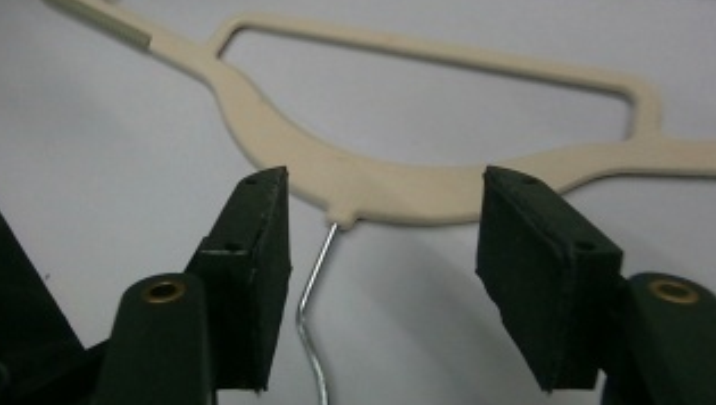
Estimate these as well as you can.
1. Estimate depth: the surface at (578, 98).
15.2 cm.
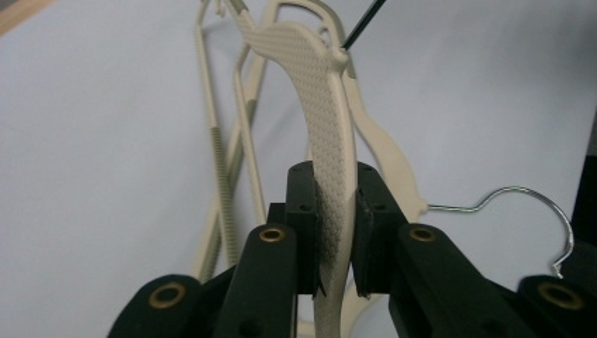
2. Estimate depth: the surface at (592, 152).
18.9 cm.
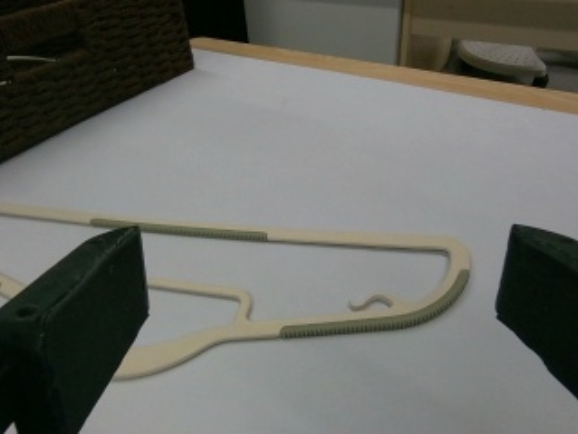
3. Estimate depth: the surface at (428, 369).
19.8 cm.
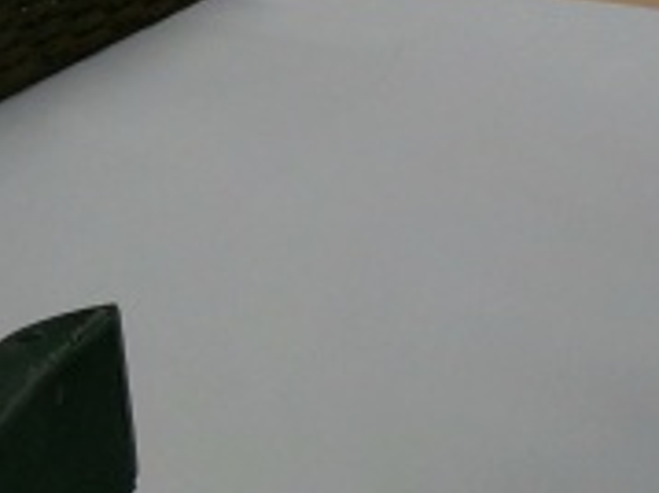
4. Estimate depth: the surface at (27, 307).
33.0 cm.
